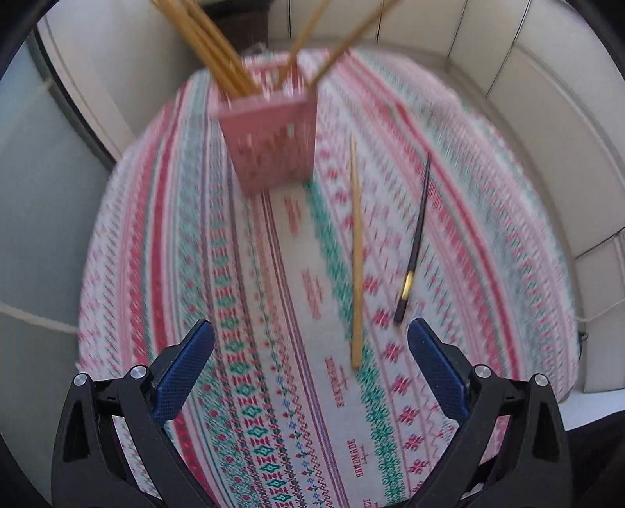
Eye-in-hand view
Question: How far away does the spot at pixel (489, 117) sit from the point where this was shot, in cm? Round it. Digits only.
Answer: 70

Question: I wonder if the spot at pixel (128, 323) is further away from the camera than the spot at pixel (438, 126).
Answer: no

Question: Camera-to-spot at pixel (365, 403) range, in cm? Round it. Digits only.
Answer: 16

Question: please estimate depth for the spot at pixel (279, 288)
Report lengths in cm. Round it. Digits only.
Answer: 19

Question: At what distance from the camera does the spot at pixel (433, 285) appear, in cm? Round it. Digits only.
Answer: 19

